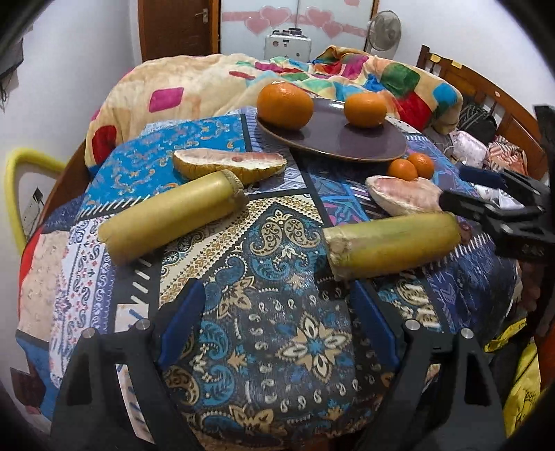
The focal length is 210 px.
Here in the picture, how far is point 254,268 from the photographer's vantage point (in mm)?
131

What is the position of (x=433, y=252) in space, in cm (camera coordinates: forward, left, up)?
(11.2, -10.2, -1.9)

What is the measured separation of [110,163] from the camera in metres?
0.208

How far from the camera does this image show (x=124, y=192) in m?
0.172

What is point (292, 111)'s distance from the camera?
206mm

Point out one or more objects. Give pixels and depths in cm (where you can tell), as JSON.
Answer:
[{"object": "yellow chair", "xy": [11, 182]}, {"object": "dark purple plate", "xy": [330, 138], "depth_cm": 23.7}, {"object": "patterned cloth", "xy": [277, 347], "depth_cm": 9.9}]

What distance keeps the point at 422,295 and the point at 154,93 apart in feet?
2.115

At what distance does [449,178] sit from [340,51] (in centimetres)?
100.1

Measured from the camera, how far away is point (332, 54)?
838mm

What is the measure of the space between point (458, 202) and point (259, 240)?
154 millimetres

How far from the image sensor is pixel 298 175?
193 millimetres

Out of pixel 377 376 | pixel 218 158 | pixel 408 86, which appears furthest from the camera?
pixel 408 86

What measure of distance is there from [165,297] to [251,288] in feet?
0.181

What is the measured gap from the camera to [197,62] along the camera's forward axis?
62.1cm

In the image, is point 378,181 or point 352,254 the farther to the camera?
point 378,181

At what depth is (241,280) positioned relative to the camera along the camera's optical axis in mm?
125

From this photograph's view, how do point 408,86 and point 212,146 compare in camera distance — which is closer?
point 212,146

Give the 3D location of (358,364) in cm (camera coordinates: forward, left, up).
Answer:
(9.0, -4.3, -7.5)
